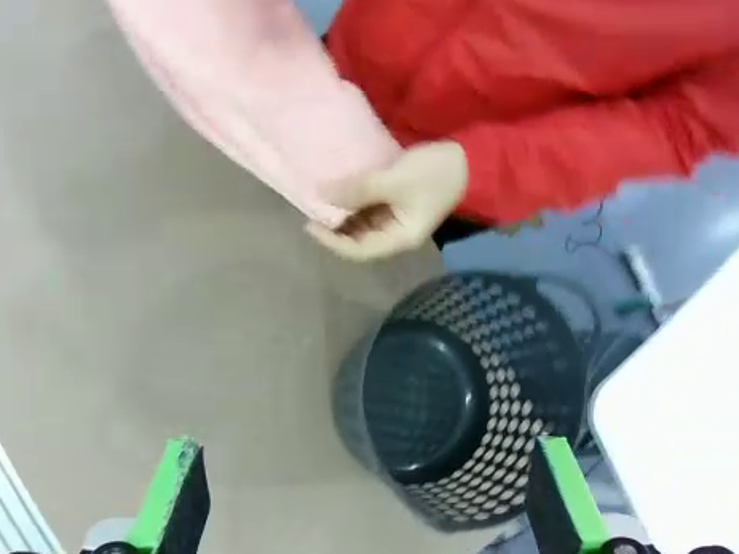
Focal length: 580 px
point (640, 154) distance to camera:
51 centimetres
depth margin the basket at (462, 391) over point (55, 193):
11 centimetres
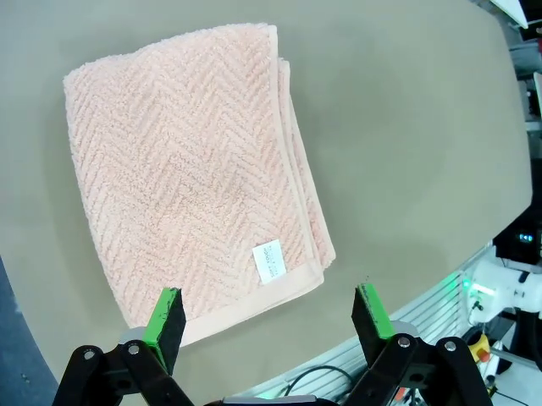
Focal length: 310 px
the small white label at (270, 260) distance to camera:
28 centimetres
depth margin point (269, 33) over point (105, 357):
14 centimetres
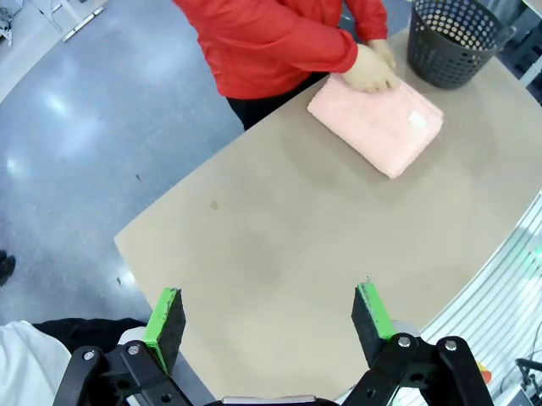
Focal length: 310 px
the salmon-pink towel at (377, 125) distance to camera:
62 centimetres
